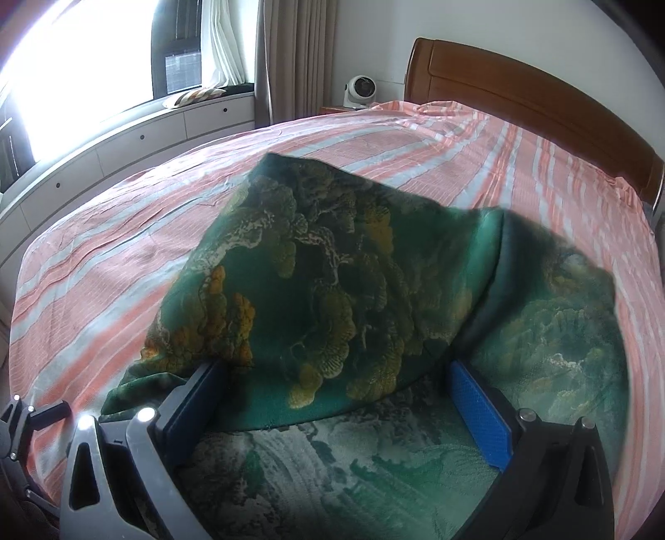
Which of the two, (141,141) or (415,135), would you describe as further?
(141,141)

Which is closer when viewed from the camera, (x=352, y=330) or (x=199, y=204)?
(x=352, y=330)

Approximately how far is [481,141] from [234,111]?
1538mm

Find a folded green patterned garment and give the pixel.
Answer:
[332, 291]

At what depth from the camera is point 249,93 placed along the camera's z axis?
1.348m

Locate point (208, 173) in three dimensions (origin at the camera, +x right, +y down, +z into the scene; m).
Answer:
(-0.215, -0.187, 0.362)

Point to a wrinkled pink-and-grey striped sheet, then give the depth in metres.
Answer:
[519,158], 0.748 metres

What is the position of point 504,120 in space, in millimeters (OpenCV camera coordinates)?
(943, -923, 979)

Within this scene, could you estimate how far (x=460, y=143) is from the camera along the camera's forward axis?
2.324 ft

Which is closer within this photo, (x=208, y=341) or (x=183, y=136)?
(x=208, y=341)

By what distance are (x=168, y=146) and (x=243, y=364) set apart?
1696mm

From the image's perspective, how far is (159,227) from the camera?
0.257 m

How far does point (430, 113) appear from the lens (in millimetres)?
1116

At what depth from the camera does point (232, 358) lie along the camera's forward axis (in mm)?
114

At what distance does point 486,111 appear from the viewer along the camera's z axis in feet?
3.365

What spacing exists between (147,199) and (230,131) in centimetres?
153.7

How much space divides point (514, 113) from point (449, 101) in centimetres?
40.4

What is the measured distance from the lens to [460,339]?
135 millimetres

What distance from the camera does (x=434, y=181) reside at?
400 millimetres
